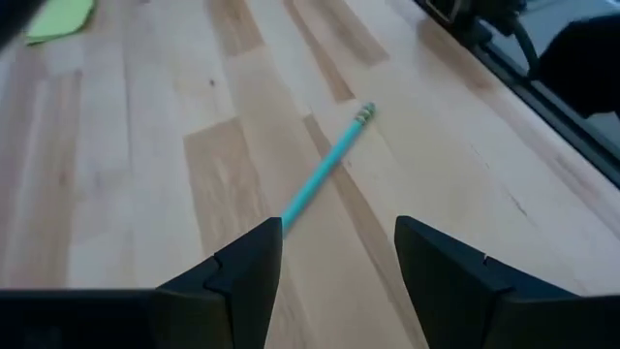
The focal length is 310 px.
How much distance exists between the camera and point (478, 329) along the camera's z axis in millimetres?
62

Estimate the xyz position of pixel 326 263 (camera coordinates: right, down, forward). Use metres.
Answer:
(0.008, 0.048, 0.177)

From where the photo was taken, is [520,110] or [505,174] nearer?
[505,174]

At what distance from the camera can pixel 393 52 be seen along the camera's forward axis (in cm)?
26.0

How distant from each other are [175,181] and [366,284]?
5.83 inches

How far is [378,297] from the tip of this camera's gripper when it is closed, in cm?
7.3

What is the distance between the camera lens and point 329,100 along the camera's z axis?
0.242 metres

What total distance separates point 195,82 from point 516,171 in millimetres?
257

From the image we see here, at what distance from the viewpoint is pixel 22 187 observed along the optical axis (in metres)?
0.242

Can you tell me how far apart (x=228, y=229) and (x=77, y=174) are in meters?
0.141

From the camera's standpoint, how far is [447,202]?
7.28 inches

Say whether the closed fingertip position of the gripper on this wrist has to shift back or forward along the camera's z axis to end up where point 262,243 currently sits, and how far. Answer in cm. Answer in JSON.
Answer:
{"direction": "back", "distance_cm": 2.7}

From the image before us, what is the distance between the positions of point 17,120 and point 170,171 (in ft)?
0.605

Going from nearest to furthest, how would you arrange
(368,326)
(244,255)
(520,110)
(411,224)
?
(244,255), (411,224), (368,326), (520,110)

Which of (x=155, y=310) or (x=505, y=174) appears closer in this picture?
(x=155, y=310)

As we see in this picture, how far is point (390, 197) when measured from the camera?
0.630 feet

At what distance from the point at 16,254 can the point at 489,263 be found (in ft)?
0.919

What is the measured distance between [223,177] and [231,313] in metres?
0.167

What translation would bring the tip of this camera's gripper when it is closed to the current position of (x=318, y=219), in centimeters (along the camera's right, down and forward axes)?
(-0.6, 0.7, 8.2)

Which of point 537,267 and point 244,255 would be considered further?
point 537,267

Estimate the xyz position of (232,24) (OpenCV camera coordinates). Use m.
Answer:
(-0.081, -0.155, 0.317)

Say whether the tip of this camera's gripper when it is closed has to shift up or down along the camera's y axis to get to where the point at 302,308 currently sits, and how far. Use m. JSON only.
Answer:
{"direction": "down", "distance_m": 0.051}

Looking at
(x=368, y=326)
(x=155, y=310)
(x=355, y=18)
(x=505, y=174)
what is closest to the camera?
(x=155, y=310)

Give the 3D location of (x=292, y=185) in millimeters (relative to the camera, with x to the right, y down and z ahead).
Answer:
(-13, 6, 207)

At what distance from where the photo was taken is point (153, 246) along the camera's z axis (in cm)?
19.8

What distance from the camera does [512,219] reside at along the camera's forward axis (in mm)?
174

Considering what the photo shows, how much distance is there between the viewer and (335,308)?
0.536ft
